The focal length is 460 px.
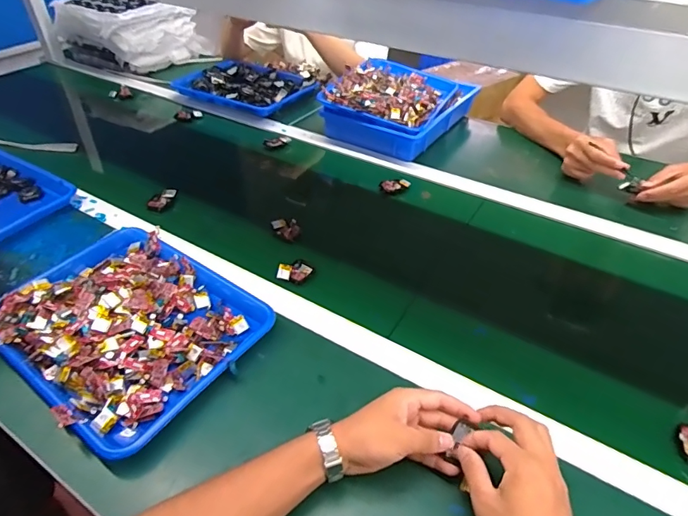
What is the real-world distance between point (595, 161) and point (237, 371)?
2.331 feet

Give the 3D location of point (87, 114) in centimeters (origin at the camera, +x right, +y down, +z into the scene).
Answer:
(-83.5, -46.6, 147.5)

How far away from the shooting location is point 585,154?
82.9cm

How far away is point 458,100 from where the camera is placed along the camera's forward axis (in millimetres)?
1012

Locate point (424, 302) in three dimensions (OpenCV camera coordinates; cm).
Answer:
(10.9, 6.0, 62.6)

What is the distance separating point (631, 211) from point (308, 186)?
0.918m

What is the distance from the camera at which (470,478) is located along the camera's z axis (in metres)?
0.411

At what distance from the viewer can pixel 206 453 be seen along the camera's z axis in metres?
0.500

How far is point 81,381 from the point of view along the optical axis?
51.6 cm

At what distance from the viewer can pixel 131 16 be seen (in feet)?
3.913

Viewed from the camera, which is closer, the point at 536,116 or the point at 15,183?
the point at 15,183

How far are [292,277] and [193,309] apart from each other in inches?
5.69

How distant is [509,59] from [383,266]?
102.4 centimetres

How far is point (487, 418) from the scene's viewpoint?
17.86 inches

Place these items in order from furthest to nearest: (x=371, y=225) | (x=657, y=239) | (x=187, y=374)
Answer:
(x=371, y=225) > (x=657, y=239) > (x=187, y=374)

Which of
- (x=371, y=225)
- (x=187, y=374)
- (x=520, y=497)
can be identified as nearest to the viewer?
(x=520, y=497)

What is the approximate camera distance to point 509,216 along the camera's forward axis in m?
0.814

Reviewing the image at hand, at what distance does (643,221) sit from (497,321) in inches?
22.46

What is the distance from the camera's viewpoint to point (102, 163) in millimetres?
1485

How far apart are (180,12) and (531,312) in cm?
131.4

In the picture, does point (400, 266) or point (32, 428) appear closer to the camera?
point (32, 428)

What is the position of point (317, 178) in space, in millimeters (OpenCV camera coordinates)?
(-87, -258, 1471)

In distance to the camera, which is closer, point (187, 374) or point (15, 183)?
point (187, 374)
